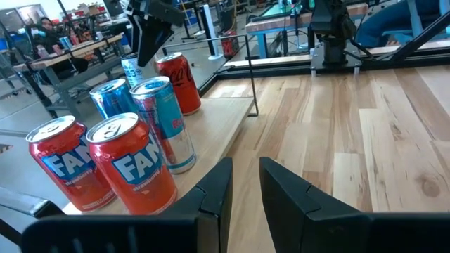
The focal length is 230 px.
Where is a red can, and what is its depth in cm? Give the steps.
Pixel: (174, 67)
Edge pixels: (169, 55), (191, 113)
Apparent size = √((191 − 169)² + (113 − 55)²) = 62 px
Actual size ≈ 12.4 cm
Distance = focal length × actual size / apparent size = 230 × 12.4 / 62 = 46.0 cm
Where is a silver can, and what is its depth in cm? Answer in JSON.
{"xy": [138, 74], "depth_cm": 37.8}
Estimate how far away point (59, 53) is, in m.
2.881
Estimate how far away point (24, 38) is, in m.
2.832
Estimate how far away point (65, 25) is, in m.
3.067
